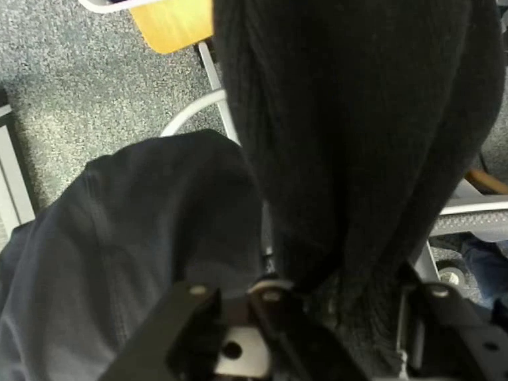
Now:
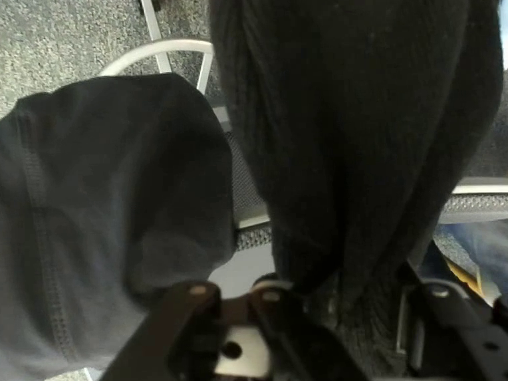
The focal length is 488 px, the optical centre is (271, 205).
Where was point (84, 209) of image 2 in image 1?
[139, 245]
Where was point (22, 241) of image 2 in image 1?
[94, 274]
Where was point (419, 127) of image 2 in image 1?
moved
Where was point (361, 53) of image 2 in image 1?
moved
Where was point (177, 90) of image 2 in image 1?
[214, 144]
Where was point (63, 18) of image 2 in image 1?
[134, 78]
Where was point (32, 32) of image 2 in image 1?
[109, 94]
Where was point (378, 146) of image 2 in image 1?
moved
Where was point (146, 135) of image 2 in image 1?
[186, 181]
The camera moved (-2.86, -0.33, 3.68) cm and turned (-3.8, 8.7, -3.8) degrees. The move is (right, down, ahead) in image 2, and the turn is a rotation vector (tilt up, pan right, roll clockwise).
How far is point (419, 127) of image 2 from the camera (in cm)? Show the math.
Match in image 1: it moved, so can't triangulate
Depth by eye ≈ 12.6 cm
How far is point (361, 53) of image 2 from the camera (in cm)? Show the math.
Match in image 1: it moved, so can't triangulate
Depth by eye ≈ 12.3 cm
